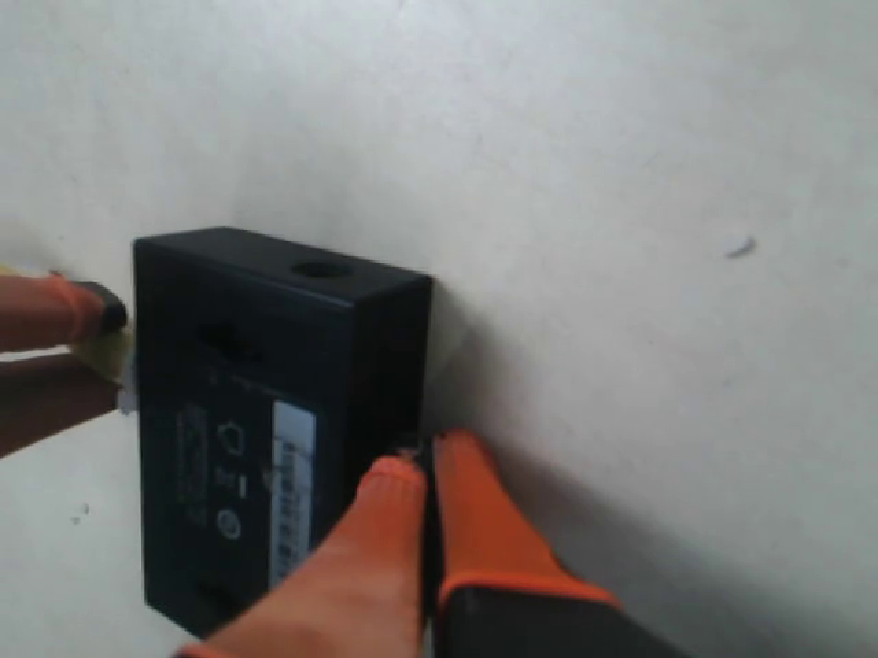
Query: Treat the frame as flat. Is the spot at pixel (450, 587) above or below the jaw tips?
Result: below
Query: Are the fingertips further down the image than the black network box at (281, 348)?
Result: yes
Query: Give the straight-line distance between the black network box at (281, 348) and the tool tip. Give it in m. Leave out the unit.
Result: 0.037
